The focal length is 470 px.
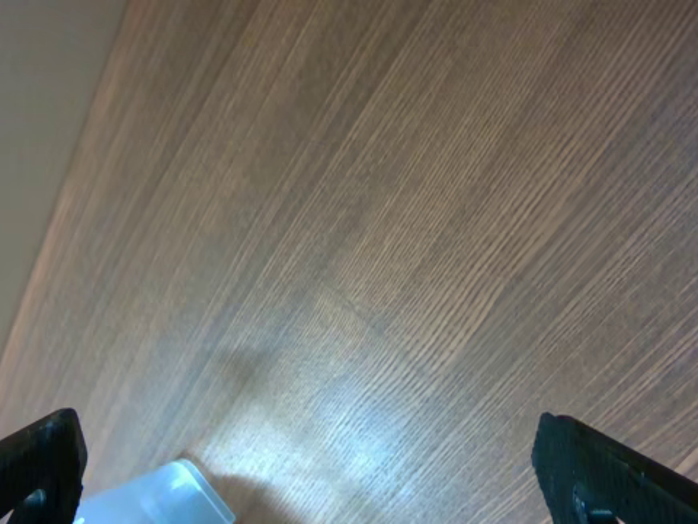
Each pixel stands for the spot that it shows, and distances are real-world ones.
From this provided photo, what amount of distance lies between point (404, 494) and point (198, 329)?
0.199 meters

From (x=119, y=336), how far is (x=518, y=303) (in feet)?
1.119

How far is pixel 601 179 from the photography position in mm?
261

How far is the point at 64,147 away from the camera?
42.8cm

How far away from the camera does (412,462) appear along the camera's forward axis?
0.312 m

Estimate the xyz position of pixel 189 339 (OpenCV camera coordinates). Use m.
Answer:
(-0.133, 0.065, 0.386)

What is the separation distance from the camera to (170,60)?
379mm

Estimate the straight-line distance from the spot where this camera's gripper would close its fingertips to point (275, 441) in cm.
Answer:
28.4

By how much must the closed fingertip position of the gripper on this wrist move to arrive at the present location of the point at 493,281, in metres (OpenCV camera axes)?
(0.091, -0.023, 0.191)

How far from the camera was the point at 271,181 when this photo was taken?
1.132ft

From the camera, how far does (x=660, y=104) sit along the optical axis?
24.8 cm

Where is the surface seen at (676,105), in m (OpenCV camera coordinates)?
(0.165, -0.079, 0.246)

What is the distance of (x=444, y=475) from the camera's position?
0.995 feet

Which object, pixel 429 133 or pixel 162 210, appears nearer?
pixel 429 133

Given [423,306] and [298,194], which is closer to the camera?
[423,306]

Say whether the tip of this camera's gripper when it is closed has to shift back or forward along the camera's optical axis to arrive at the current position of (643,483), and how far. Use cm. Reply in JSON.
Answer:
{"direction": "back", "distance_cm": 2.6}

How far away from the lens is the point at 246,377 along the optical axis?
363 mm

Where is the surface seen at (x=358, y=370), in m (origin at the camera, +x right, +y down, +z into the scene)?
(0.006, 0.074, 0.324)

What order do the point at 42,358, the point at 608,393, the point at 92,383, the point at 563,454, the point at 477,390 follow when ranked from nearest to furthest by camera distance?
1. the point at 563,454
2. the point at 608,393
3. the point at 477,390
4. the point at 92,383
5. the point at 42,358

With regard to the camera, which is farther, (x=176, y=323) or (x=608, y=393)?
(x=176, y=323)

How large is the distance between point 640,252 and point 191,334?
1.045ft

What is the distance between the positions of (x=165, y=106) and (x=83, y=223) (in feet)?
0.474

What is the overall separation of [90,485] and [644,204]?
1.691 feet

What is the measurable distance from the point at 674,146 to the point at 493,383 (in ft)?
0.520

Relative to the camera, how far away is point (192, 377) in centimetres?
38.6

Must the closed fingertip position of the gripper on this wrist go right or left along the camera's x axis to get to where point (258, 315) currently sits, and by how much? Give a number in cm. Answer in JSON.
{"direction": "left", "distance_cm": 6.4}

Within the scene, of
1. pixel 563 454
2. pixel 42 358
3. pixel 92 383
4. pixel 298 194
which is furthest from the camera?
pixel 42 358
